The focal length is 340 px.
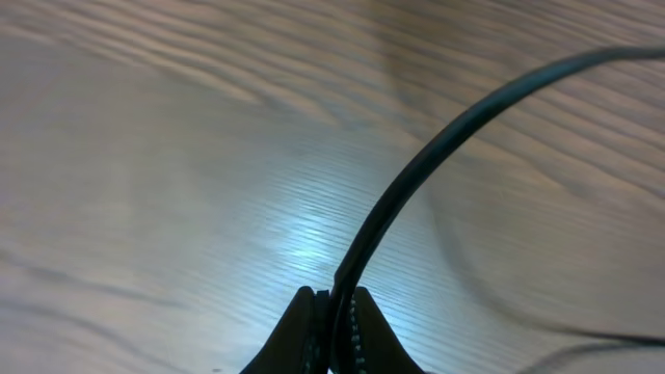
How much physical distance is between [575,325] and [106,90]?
396 millimetres

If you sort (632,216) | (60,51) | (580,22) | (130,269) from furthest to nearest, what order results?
(130,269) > (60,51) > (632,216) > (580,22)

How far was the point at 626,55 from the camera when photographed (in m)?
0.21

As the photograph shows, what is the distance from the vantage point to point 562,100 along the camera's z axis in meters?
0.22

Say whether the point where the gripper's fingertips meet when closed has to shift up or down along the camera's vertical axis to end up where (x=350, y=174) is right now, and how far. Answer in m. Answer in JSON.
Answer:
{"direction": "up", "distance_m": 0.043}

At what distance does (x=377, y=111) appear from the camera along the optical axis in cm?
23.4

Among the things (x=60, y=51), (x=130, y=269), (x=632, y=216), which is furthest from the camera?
(x=130, y=269)

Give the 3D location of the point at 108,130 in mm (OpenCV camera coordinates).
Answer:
(-177, -45, 261)

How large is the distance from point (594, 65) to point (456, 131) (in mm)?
92

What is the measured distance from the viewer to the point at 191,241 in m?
0.27

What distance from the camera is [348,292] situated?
3.50 inches

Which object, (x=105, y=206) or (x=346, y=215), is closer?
(x=346, y=215)

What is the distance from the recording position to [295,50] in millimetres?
232

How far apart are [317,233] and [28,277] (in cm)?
27.1

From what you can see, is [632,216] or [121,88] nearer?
[632,216]

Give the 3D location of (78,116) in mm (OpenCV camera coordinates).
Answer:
(-201, -55, 262)

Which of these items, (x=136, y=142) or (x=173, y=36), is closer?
(x=173, y=36)

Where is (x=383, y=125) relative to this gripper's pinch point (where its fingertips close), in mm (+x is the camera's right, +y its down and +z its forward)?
(35, -77, 140)

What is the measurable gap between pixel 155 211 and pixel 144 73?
0.11 m

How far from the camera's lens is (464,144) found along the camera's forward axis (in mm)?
231

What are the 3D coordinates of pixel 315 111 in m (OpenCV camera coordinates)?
(-0.014, -0.054, 0.239)

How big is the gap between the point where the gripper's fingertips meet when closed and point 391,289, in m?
0.18

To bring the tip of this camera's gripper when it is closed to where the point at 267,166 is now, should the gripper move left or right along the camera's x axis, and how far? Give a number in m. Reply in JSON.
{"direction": "left", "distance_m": 0.049}

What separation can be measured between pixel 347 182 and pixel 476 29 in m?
0.13

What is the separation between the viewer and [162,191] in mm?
267

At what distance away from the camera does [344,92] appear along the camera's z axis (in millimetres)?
234

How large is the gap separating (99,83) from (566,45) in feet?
1.08
